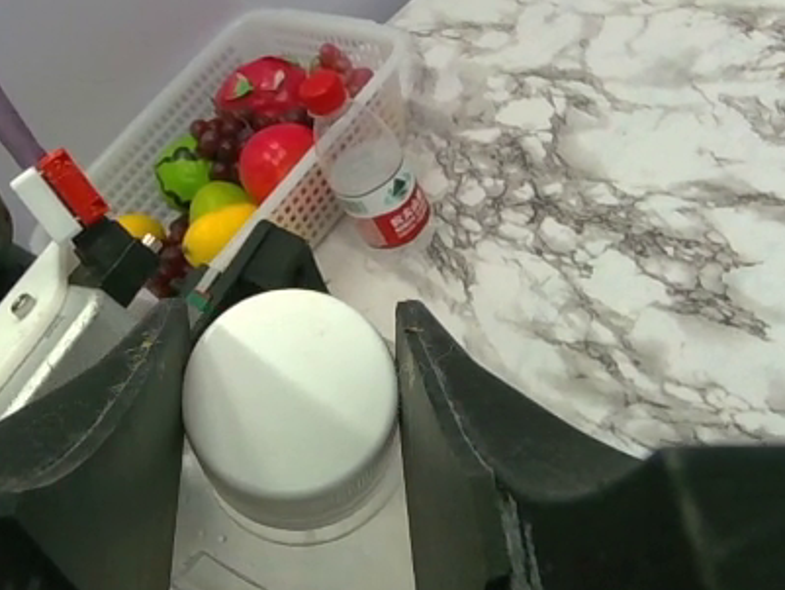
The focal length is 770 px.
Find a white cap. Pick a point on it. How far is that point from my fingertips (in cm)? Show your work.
Where the fingertips would meet: at (296, 317), depth ≈ 14.9 cm
White cap: at (290, 379), depth ≈ 13.5 cm
Ahead = object depth - fingertip depth = 13.5 - 14.9 = -1.4 cm
Right of the fingertips ≈ -0.1 cm
Down from the fingertips ≈ 0.9 cm
Distance = √(ahead² + right² + down²) = √((-1.4)² + (-0.1)² + 0.9²) = 1.7 cm
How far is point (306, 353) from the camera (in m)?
0.138
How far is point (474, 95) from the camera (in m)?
0.736
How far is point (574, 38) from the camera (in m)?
0.722
